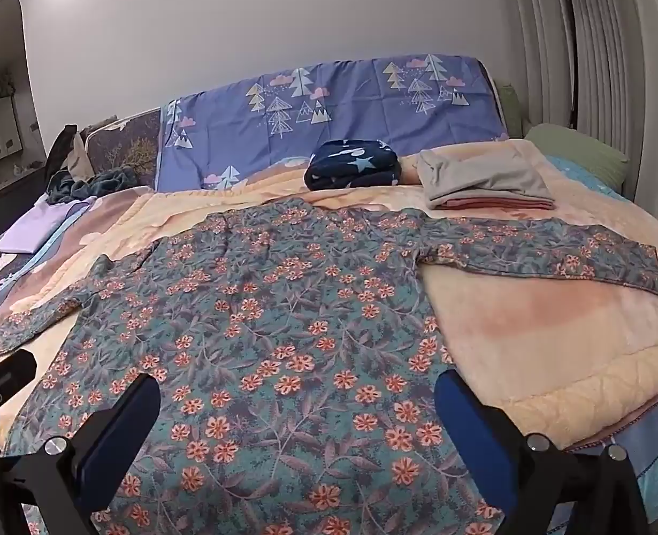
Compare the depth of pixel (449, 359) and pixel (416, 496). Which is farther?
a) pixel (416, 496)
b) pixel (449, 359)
b) pixel (449, 359)
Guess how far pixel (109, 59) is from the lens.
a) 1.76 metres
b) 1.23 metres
b) 1.23 metres
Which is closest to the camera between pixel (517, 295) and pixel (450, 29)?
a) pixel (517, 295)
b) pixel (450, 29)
a) pixel (517, 295)
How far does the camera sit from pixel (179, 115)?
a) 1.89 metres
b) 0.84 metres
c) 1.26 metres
c) 1.26 metres
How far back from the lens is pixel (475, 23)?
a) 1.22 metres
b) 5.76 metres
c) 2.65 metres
a) 1.22 metres
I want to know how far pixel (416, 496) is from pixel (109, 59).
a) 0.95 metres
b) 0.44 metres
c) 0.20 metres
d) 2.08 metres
d) 2.08 metres
